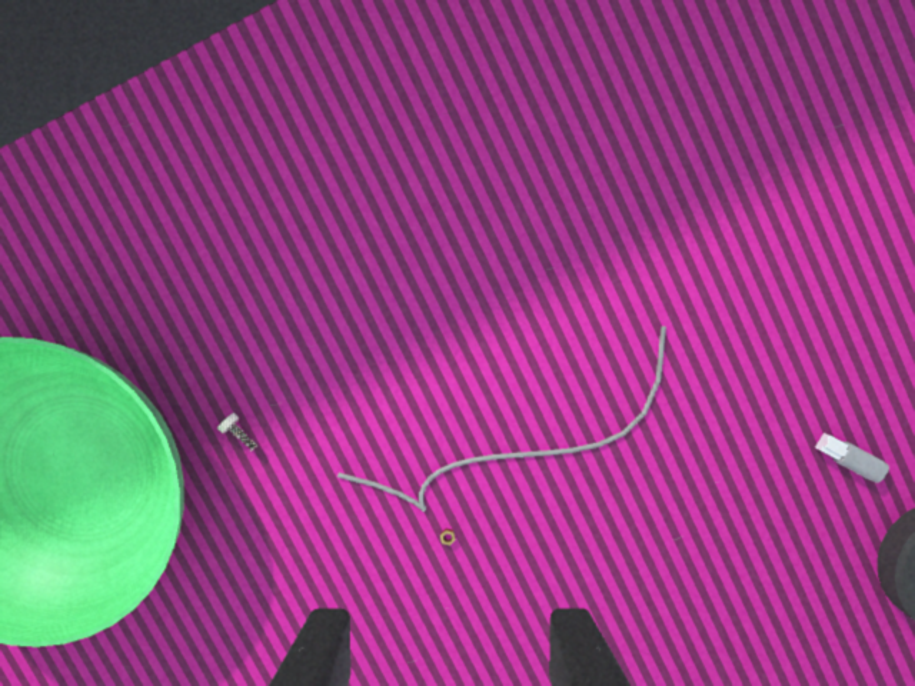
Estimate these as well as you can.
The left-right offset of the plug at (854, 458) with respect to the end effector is 27.4 cm to the right.
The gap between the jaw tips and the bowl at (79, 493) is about 38.8 cm.
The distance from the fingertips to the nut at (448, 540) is 29.2 cm.
